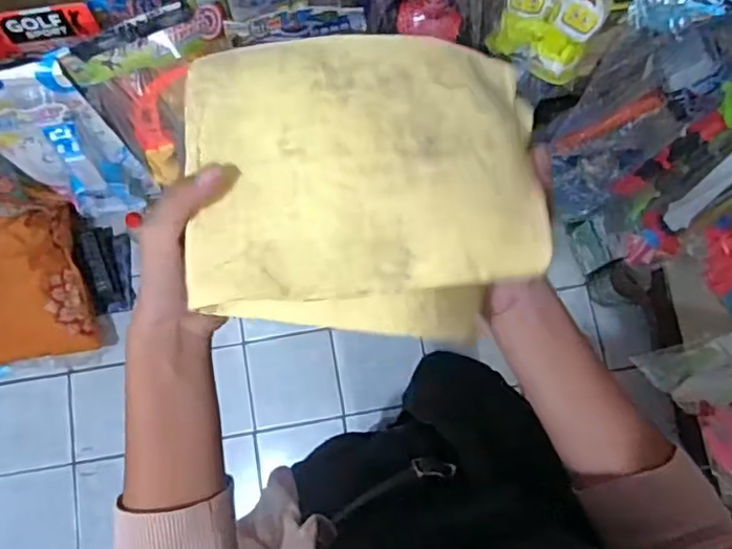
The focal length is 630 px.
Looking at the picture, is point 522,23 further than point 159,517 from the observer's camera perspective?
Yes

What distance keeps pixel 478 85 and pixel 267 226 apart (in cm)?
14.4

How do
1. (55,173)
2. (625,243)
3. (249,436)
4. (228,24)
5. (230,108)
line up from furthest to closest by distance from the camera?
(249,436)
(625,243)
(55,173)
(228,24)
(230,108)

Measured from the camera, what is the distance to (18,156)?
0.867 meters

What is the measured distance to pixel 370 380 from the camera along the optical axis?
1.377 meters

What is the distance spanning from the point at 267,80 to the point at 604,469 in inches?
12.69

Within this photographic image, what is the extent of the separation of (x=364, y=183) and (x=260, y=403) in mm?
1118

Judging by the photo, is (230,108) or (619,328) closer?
(230,108)

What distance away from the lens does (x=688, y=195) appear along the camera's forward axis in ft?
3.214

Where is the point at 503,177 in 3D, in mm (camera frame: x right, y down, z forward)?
(75, -53, 345)

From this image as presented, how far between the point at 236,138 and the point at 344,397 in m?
1.082

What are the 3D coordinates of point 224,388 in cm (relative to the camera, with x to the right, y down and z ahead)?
(-31.0, 25.0, 138.9)

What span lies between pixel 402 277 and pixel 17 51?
0.644 meters

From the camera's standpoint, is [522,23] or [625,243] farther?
[625,243]

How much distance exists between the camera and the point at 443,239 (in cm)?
33.8

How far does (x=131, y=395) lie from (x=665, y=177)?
932 millimetres

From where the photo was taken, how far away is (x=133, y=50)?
2.432 feet

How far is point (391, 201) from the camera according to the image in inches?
13.42

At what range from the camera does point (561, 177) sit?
125.4cm

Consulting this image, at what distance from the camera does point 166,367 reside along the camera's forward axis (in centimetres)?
37.8

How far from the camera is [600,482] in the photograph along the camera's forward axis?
16.46 inches

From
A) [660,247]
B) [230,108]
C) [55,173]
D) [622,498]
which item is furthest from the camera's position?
[660,247]

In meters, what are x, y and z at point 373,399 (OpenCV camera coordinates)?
(0.017, 0.271, 1.366)
